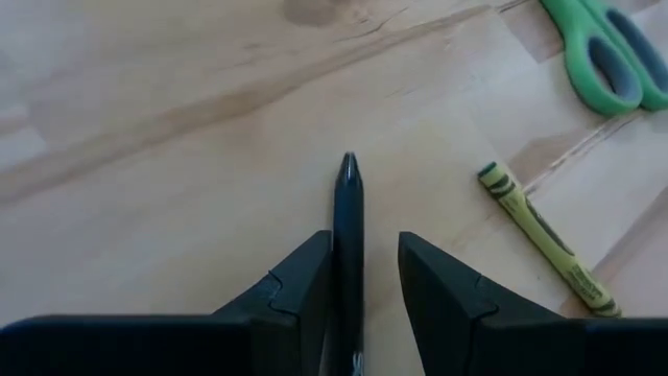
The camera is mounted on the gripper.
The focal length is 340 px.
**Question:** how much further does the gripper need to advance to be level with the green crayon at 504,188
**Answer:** about 1.2 in

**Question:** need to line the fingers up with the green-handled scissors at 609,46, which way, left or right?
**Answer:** right

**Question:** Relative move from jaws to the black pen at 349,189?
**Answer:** left 0.2 in, up 0.7 in, forward 0.3 in

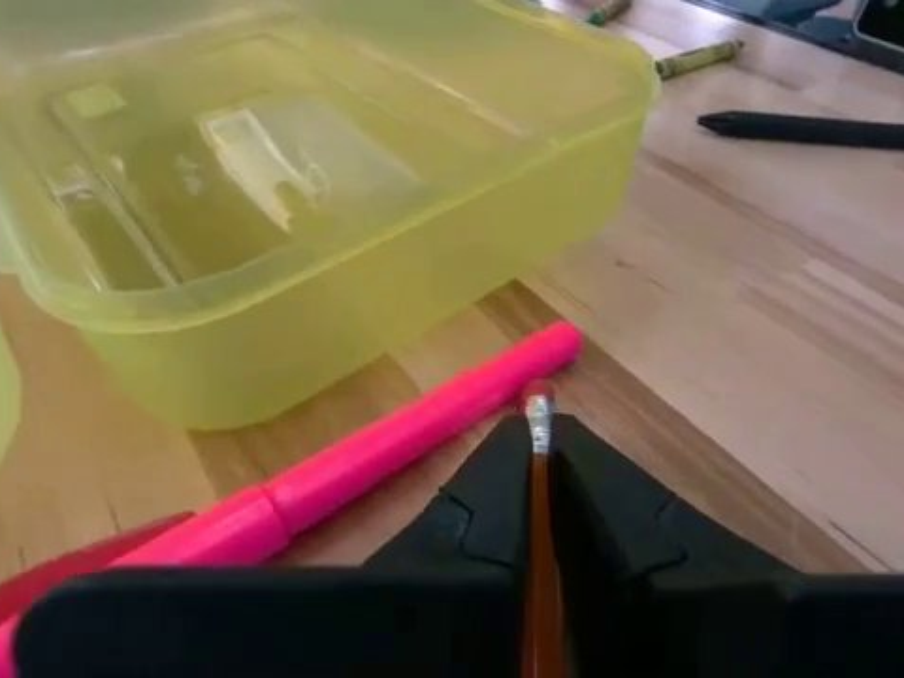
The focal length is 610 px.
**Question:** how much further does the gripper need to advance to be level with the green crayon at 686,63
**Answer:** about 7.4 in

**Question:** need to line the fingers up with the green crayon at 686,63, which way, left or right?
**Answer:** right

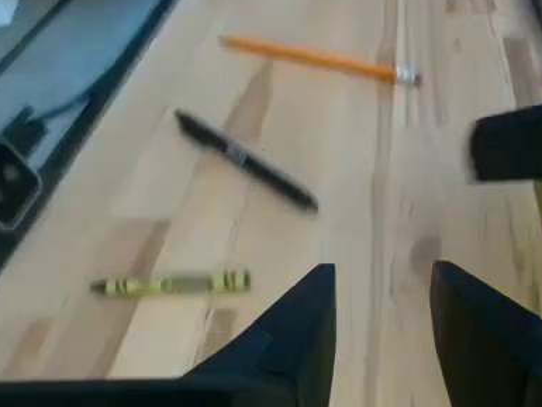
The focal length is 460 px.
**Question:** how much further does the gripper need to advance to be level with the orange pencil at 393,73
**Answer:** about 10.8 in

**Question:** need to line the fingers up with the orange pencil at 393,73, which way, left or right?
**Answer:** right

